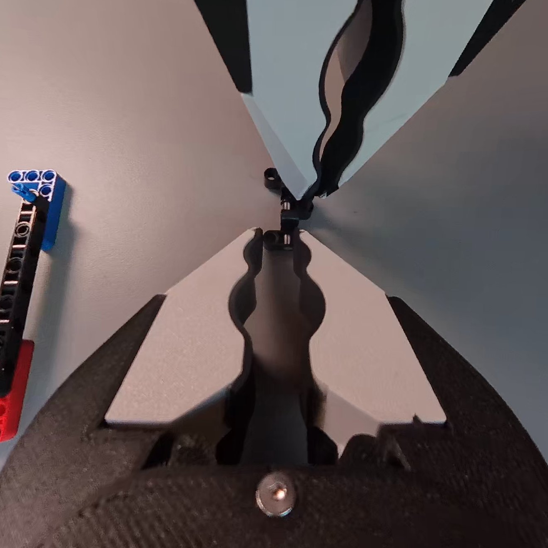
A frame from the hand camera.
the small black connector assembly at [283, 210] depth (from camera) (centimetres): 15.5
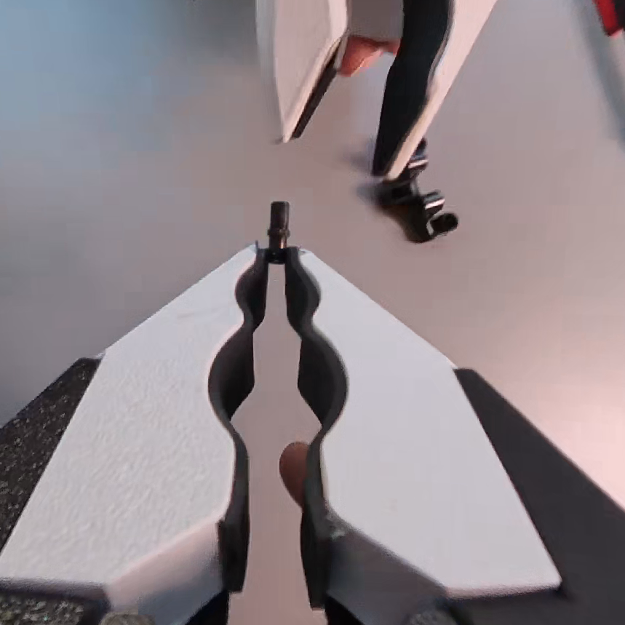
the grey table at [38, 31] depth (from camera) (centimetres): 19.8
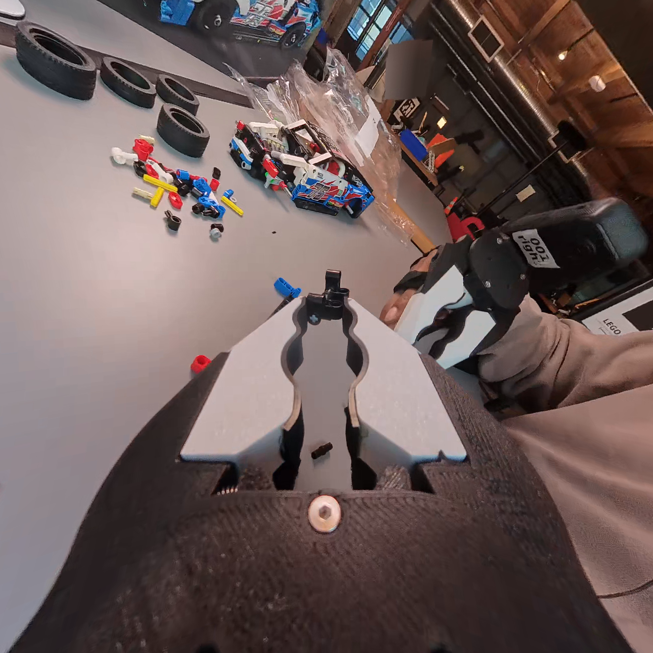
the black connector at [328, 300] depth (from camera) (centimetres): 15.0
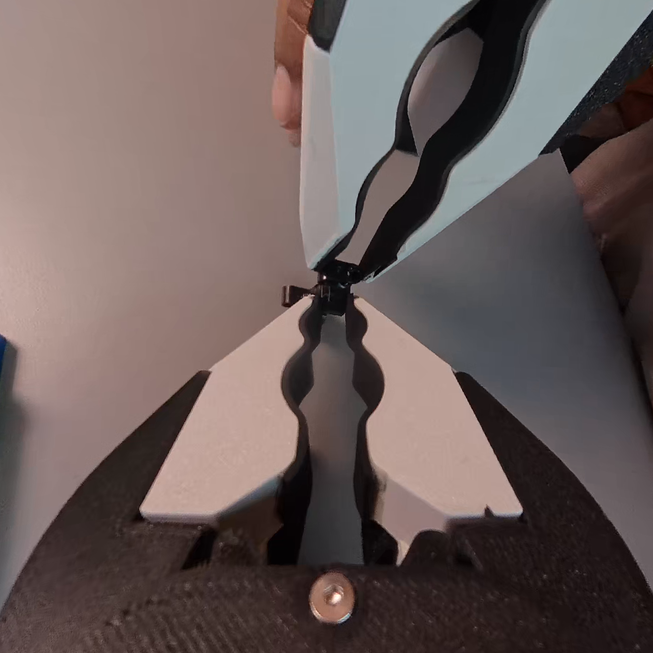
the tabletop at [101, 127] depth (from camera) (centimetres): 18.0
